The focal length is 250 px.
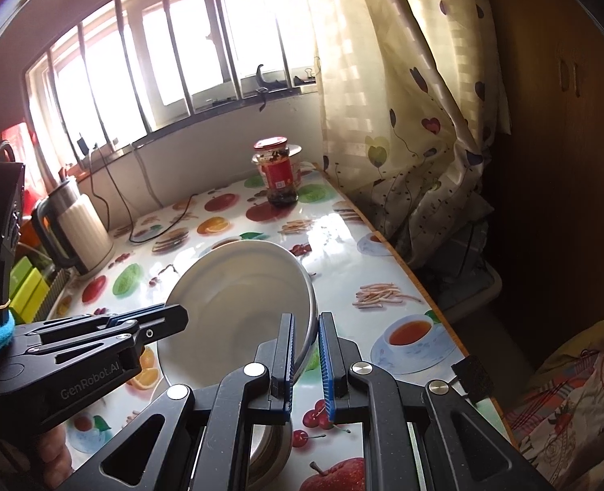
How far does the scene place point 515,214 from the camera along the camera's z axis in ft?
2.013

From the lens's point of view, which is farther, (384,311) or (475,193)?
(475,193)

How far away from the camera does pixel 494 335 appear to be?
0.752m

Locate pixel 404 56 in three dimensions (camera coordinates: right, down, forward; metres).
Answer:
(0.220, -0.411, 0.389)

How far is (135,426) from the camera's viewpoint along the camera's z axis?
0.044 meters

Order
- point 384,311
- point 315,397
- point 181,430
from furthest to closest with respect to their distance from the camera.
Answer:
point 384,311, point 315,397, point 181,430

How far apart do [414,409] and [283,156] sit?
453mm

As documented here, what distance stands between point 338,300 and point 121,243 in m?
0.593

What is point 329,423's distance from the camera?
0.185 metres

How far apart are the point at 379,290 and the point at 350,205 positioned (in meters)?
0.215

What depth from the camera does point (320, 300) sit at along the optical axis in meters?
0.303

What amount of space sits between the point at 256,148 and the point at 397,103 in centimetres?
35.7

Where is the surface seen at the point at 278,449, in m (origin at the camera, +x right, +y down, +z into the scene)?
(-0.018, 0.154, 0.141)

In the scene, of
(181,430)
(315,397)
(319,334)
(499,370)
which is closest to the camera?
(181,430)

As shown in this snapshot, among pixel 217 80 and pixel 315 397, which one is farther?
pixel 217 80

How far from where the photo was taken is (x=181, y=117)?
583 mm

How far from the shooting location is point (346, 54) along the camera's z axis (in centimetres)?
41.8

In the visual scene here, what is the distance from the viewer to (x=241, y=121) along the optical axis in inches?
23.92

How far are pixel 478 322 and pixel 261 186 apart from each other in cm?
99.3

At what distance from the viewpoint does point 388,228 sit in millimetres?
568

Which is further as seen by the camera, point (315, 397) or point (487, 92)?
point (487, 92)

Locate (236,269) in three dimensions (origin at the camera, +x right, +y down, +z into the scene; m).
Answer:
(-0.044, 0.016, 0.164)

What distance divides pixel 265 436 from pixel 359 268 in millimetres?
249
